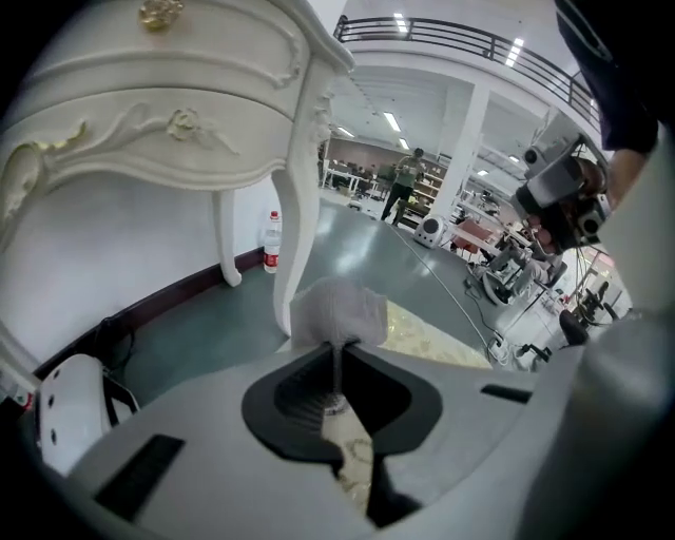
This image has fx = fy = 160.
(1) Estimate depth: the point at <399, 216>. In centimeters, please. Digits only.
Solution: 270.6
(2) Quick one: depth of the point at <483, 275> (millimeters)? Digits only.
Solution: 1413
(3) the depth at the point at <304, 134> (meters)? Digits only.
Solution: 0.203
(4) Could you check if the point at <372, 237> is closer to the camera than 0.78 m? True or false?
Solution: False
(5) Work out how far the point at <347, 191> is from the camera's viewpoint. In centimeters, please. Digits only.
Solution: 526.9
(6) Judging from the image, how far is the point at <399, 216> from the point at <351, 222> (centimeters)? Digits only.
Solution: 124.2
